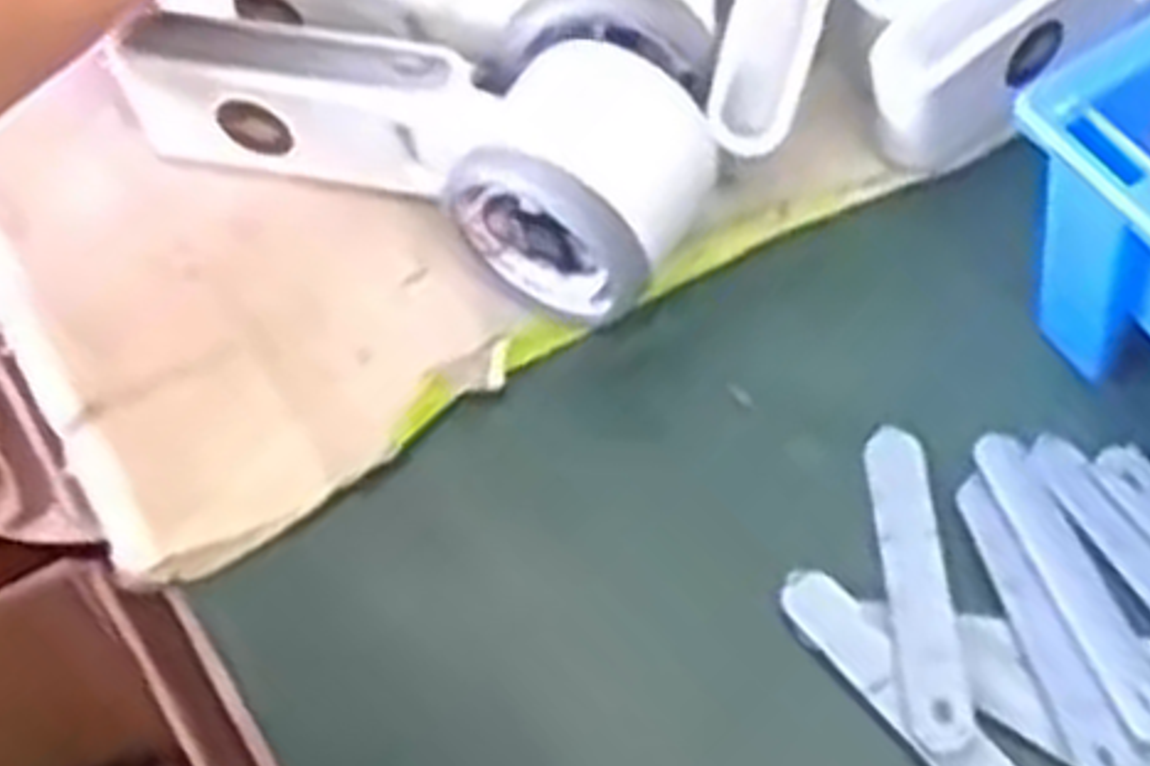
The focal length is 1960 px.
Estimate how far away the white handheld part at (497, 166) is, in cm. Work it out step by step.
Endpoints: (150, 16), (683, 240)
Actual size ~ 16.0 cm
Apparent size = sqrt((683 - 150)**2 + (240 - 16)**2) = 578 px
Depth = focal length * actual size / apparent size = 1960 * 16.0 / 578 = 54.3 cm
